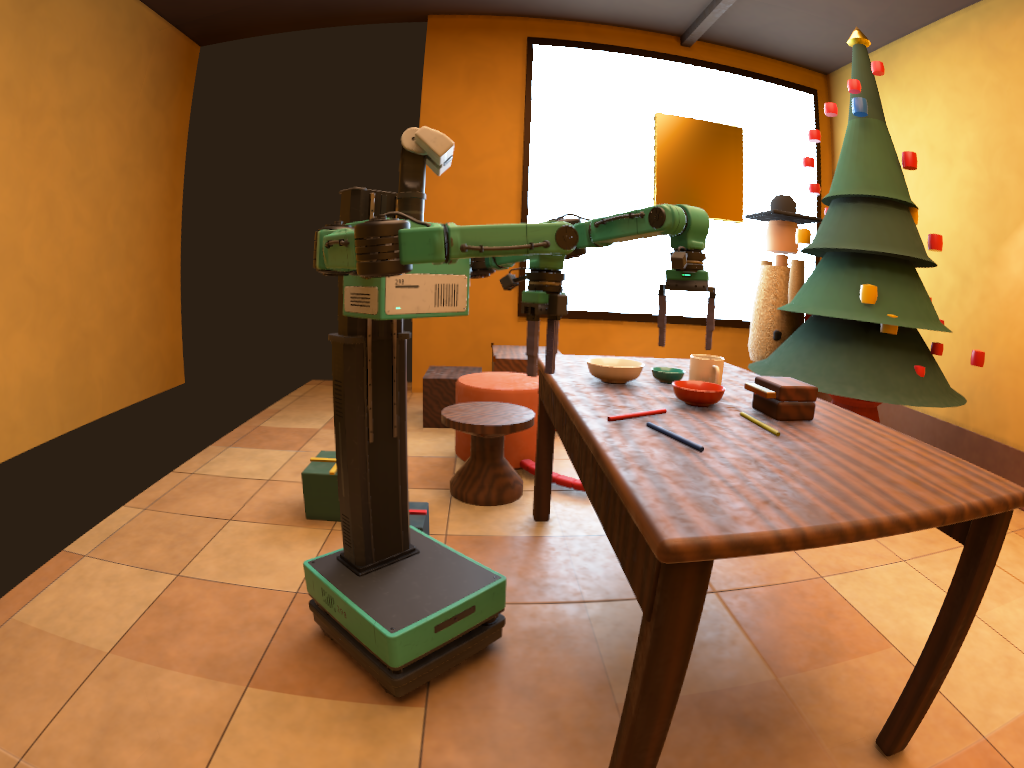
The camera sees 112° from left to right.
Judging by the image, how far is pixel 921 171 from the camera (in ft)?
10.31

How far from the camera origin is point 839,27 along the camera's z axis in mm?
3181

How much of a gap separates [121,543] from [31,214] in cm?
246.3

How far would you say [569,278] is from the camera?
4.49 meters

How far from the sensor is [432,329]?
14.886 ft

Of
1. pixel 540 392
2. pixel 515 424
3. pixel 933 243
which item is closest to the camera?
pixel 540 392

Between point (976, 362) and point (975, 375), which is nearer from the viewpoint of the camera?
point (976, 362)

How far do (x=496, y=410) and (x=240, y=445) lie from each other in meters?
1.71

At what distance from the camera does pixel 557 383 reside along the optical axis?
60.63 inches

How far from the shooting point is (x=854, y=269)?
2.55 metres

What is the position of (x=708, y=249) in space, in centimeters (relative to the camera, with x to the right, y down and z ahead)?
(182.2, -124.7, 450.2)

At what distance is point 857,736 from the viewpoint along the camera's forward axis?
0.90 meters

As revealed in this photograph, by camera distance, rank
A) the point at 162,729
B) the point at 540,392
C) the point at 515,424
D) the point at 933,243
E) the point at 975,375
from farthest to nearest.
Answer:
1. the point at 975,375
2. the point at 933,243
3. the point at 515,424
4. the point at 540,392
5. the point at 162,729

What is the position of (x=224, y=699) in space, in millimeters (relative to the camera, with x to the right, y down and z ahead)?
(-733, 805, 1022)

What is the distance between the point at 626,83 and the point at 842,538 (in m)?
4.66

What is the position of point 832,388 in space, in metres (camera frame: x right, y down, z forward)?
(1.718, 0.024, 2.440)

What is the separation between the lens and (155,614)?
128.6cm

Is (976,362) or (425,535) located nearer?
(425,535)

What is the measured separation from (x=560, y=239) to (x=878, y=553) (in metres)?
2.04

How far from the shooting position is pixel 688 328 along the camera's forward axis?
15.301 feet

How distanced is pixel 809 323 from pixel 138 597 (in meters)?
3.67

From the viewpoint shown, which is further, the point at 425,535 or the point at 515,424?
the point at 515,424

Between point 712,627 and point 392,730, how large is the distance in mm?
1008
